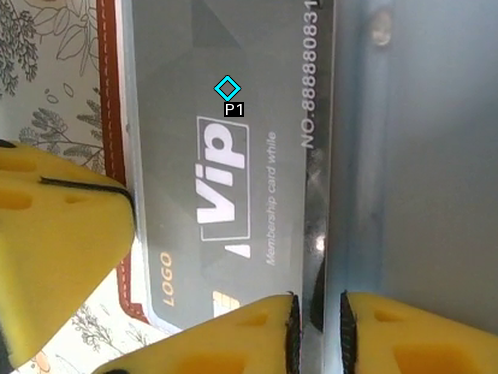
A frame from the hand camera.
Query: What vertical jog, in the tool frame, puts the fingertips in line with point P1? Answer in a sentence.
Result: You need 3.9 cm up.
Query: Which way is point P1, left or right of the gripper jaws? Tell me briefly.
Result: Left, as far as I can tell.
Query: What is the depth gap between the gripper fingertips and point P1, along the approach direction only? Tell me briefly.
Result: Approximately 2.5 cm.
